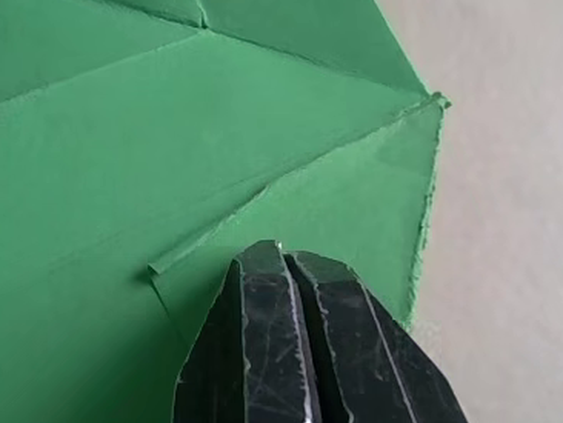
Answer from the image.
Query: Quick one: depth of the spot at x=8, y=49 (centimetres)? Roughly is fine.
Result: 12 cm
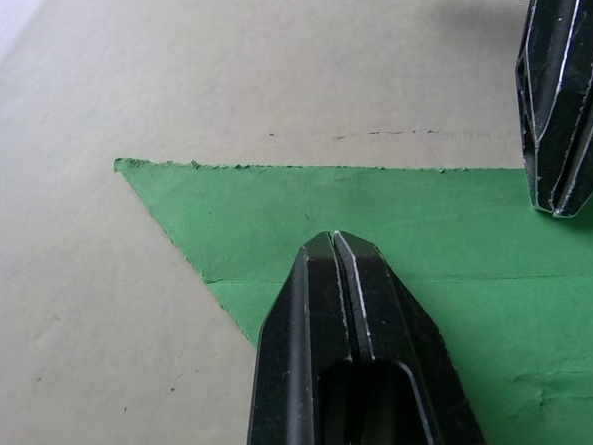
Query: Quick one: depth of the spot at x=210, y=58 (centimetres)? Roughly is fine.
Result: 15 cm
